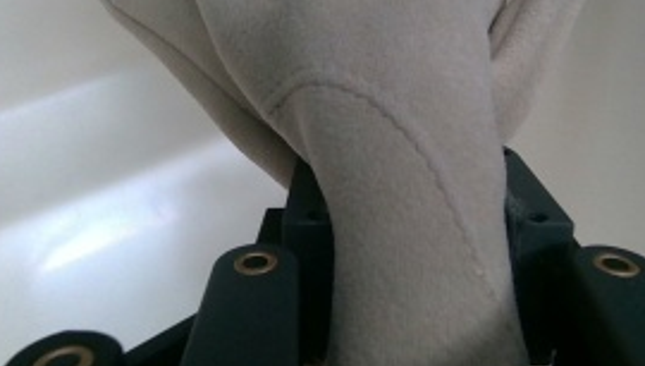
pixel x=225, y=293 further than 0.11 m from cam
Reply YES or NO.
NO
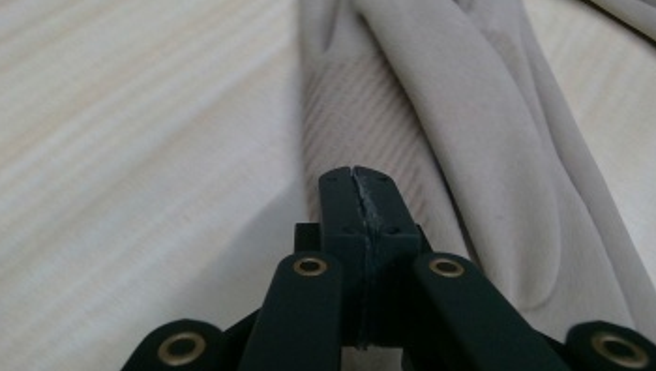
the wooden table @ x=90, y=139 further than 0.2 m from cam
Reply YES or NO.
NO
